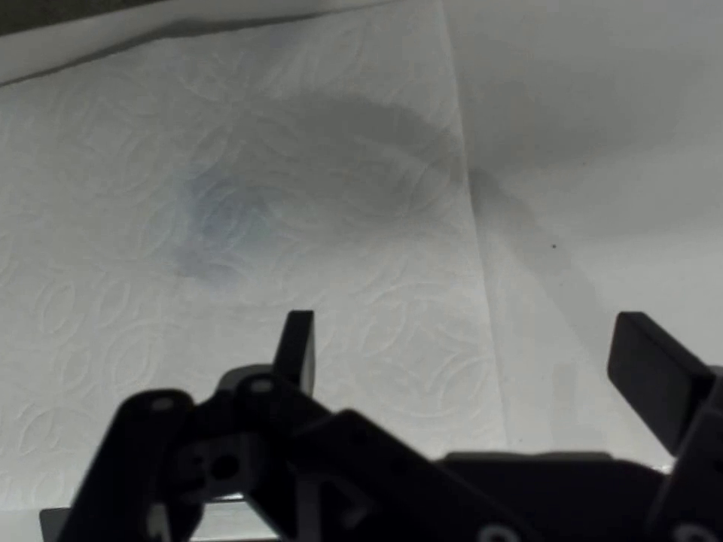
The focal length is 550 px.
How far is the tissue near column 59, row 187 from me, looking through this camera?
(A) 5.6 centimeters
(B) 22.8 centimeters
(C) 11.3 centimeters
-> (B) 22.8 centimeters
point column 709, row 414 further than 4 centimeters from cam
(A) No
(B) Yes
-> (B) Yes
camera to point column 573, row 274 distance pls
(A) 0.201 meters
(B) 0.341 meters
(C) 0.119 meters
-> (A) 0.201 meters
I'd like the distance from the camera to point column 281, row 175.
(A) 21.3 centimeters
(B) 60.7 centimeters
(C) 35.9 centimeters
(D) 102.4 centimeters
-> (A) 21.3 centimeters
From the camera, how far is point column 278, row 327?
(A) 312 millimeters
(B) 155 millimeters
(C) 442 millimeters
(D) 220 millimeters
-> (D) 220 millimeters
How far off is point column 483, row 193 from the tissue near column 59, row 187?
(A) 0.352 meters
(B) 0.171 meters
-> (B) 0.171 meters
